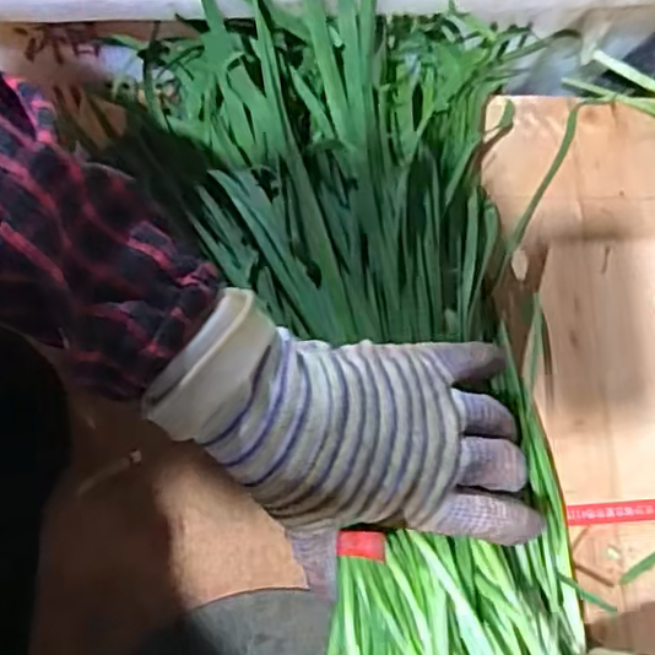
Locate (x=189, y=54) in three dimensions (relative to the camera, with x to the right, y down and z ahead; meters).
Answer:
(-0.081, -0.159, 0.445)

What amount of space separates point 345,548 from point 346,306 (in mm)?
122

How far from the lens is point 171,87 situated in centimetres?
47.9

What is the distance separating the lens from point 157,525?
1.319ft

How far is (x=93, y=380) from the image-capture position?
0.977ft

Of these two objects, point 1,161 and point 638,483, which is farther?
point 638,483

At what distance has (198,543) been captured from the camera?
40.0 centimetres

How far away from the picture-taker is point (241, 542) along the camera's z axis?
1.317ft

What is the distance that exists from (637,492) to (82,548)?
305 mm

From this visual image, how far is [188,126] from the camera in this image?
0.454 meters

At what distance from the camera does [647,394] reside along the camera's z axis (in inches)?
17.50

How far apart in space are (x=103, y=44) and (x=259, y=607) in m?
0.336

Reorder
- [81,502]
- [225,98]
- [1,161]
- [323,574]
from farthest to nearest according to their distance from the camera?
[225,98] → [81,502] → [323,574] → [1,161]

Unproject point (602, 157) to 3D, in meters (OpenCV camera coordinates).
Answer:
(0.171, -0.105, 0.487)

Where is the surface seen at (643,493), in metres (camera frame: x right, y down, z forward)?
(0.174, 0.093, 0.424)

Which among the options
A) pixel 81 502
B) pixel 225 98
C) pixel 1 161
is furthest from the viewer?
pixel 225 98

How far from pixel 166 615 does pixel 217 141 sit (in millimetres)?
270

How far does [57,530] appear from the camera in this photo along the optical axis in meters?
0.394

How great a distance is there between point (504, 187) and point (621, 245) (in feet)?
0.256

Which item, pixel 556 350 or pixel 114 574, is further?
pixel 556 350

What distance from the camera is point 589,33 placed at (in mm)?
468

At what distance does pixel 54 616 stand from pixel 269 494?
0.150 meters
